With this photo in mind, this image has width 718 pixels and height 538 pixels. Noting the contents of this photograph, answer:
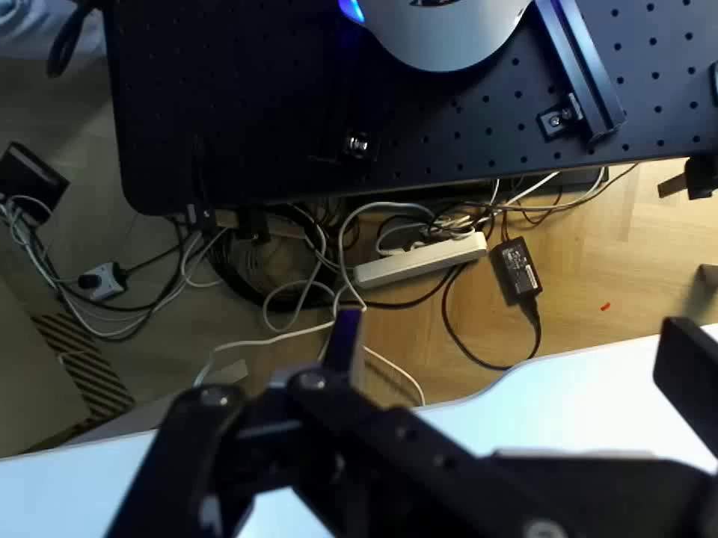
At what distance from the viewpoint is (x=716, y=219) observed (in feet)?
3.824

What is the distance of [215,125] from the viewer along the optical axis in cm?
57.6

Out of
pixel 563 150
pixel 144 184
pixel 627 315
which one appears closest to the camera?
pixel 563 150

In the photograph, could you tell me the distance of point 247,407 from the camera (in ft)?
0.372

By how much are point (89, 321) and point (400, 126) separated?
131.6 centimetres

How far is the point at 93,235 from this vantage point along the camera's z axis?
1.543 meters

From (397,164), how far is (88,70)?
1.308 meters

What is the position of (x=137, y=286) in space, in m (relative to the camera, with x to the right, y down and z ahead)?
(-0.582, 0.047, 1.518)

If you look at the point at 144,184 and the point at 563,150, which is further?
the point at 144,184

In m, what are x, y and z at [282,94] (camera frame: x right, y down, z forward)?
(-0.075, -0.173, 0.555)

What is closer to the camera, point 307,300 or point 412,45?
point 412,45

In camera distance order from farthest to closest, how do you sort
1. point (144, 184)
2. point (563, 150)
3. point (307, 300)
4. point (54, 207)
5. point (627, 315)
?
1. point (54, 207)
2. point (307, 300)
3. point (627, 315)
4. point (144, 184)
5. point (563, 150)

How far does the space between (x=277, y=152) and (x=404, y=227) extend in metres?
0.752

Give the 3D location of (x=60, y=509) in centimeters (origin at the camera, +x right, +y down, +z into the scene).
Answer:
(-36.5, 29.7, 71.2)

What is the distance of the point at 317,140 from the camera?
54.7 cm

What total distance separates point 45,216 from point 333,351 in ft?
5.478

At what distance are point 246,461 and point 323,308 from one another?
1.263 meters

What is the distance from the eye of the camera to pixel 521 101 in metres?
0.502

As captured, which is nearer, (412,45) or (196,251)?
(412,45)

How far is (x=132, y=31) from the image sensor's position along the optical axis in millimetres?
595

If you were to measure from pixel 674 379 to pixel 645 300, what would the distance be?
1.213m

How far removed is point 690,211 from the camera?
1.178 metres

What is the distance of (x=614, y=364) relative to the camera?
541 millimetres
